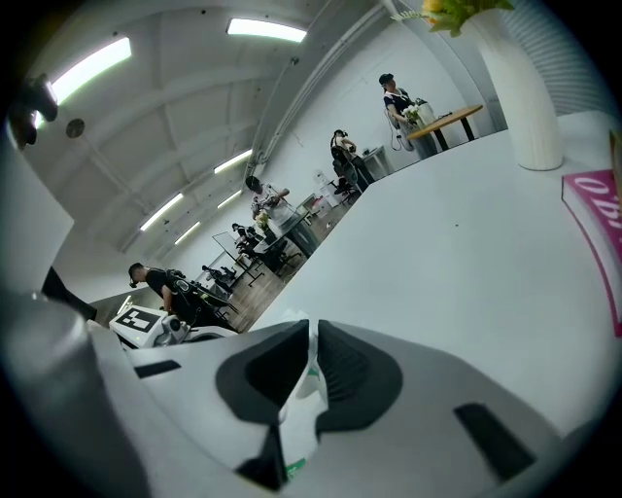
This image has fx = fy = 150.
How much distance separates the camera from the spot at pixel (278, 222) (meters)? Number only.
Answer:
2.119
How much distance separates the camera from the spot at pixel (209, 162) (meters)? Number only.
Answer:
3.654
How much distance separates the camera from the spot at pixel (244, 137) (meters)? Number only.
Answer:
3.900
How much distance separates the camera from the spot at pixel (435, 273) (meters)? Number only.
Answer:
0.134
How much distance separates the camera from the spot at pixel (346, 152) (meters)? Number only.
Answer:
2.530
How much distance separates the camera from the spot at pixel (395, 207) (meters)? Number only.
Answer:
0.310
